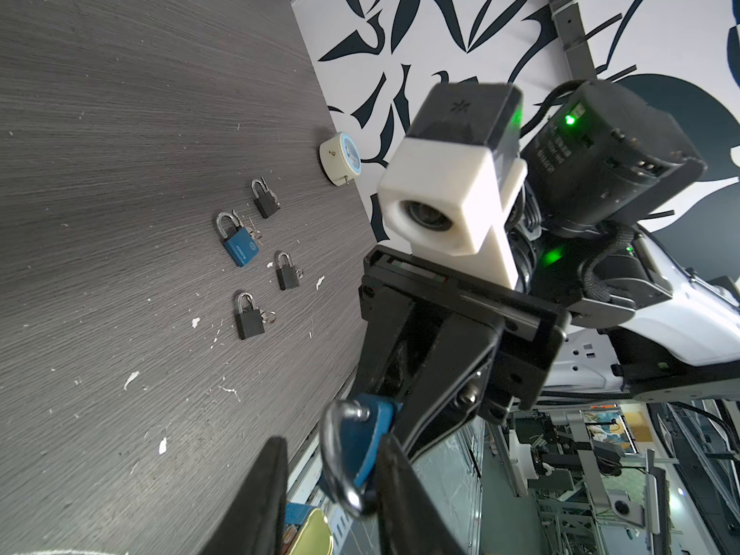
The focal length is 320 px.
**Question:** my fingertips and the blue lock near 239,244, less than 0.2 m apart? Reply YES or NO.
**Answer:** NO

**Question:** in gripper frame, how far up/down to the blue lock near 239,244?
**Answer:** down by 0.055 m

